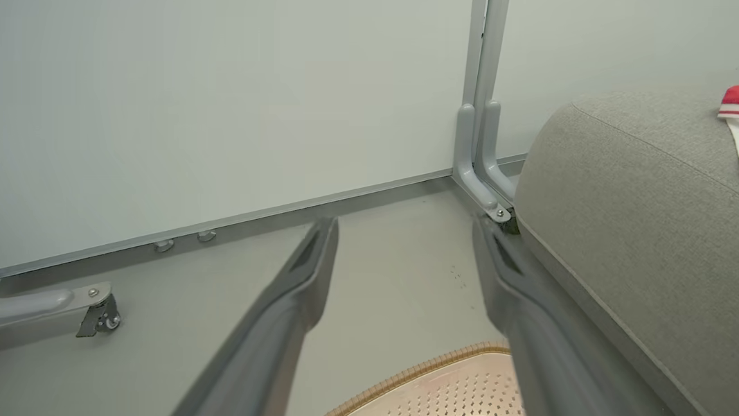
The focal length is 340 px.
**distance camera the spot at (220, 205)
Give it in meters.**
around 0.731 metres

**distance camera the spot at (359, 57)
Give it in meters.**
around 0.658 metres

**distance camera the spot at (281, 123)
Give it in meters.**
around 0.679 metres

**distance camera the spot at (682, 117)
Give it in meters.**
around 0.405 metres

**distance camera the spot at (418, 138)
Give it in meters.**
around 0.790 metres

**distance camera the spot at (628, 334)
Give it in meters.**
around 0.422 metres

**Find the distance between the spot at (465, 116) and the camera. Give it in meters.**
around 0.779 metres

